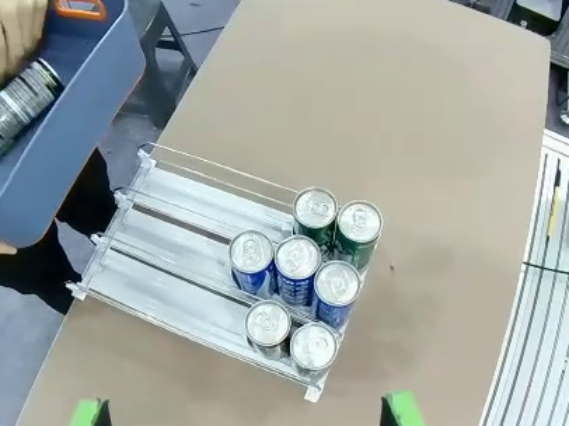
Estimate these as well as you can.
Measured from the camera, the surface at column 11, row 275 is 852 millimetres away.
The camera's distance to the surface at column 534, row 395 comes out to 737 millimetres.
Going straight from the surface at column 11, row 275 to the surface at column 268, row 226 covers 518 millimetres.
